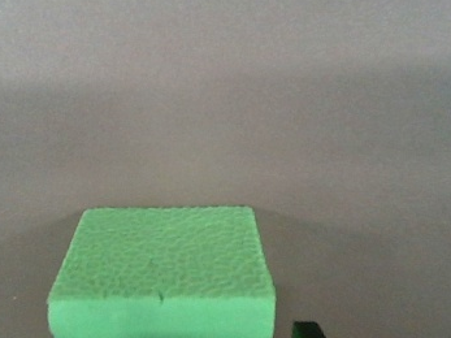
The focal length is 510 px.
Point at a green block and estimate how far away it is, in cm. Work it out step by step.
Pixel: (161, 303)
Edges: (53, 334), (270, 334)
Size in pixels = 270 − 53 = 217 px
Actual size ≈ 5.4 cm
Depth = focal length × actual size ÷ size in pixels = 510 × 5.4 ÷ 217 = 12.7 cm
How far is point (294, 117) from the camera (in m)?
0.17
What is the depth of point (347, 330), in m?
0.19
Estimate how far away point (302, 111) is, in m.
0.17
